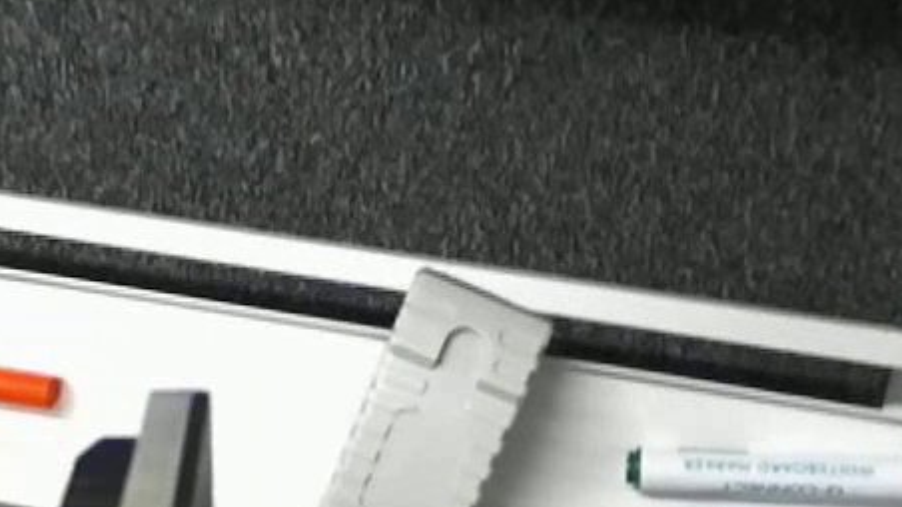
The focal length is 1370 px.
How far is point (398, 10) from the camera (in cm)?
116.5
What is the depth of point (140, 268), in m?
1.29
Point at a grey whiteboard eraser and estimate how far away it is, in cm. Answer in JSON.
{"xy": [467, 340], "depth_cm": 49.7}
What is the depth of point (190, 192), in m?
1.25
